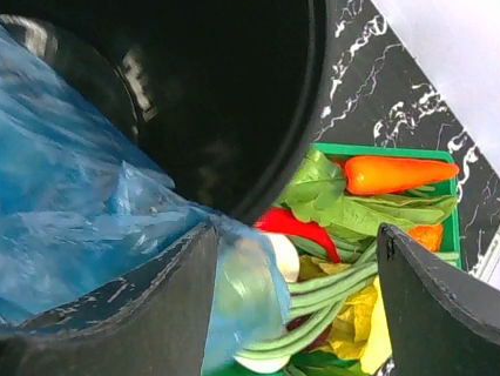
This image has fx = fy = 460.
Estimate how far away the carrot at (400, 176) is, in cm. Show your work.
True size: about 4.1 cm
Edge pixels: (400, 158), (400, 192)
Size in pixels = 192 - 158 = 34 px
Depth = focal length * true size / size in pixels = 460 * 4.1 / 34 = 55.5 cm
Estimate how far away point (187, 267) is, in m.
0.108
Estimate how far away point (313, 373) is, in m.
0.449
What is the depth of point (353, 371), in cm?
47.9
